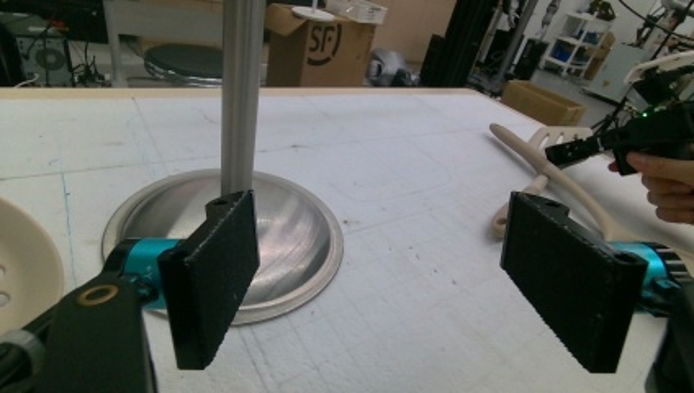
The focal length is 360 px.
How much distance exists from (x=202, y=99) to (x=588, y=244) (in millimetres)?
413

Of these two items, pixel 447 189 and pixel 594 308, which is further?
pixel 447 189

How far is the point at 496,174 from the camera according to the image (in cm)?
40.9

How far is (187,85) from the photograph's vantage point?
1042 mm

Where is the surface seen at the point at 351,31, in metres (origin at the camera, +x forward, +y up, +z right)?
(1.797, 0.833, 0.019)

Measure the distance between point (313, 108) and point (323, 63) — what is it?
1441mm

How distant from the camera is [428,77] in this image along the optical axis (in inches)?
102.38

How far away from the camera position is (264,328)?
0.186 metres

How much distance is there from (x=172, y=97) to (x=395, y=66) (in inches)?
88.54

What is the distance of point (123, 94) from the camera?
14.55 inches

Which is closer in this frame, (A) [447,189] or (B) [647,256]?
(B) [647,256]

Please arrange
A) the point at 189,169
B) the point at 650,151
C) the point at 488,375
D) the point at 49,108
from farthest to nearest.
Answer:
the point at 650,151
the point at 49,108
the point at 189,169
the point at 488,375

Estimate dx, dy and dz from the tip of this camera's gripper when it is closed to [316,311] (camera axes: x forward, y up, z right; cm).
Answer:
(8.9, -5.8, -2.7)

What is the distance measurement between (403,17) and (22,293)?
130.13 inches

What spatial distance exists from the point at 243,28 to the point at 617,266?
164mm

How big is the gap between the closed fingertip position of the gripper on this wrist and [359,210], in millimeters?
178

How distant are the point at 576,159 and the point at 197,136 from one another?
40.1 cm

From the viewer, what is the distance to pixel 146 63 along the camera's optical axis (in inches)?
42.16

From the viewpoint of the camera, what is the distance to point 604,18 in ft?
12.451

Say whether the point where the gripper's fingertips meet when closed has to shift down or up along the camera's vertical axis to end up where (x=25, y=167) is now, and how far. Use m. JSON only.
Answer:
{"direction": "up", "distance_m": 0.027}

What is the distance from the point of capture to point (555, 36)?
3972mm

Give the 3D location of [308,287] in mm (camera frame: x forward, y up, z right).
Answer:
(212, -54, -23)

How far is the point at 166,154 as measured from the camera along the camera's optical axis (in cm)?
29.6

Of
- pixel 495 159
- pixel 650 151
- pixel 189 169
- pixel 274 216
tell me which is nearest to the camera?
pixel 274 216

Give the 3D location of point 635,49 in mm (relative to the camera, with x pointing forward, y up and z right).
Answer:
(3440, 1428, 2815)

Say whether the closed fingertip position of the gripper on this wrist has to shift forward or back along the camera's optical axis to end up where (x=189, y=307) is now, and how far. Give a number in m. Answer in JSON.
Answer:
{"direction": "back", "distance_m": 0.046}

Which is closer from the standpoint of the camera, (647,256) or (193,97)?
(647,256)
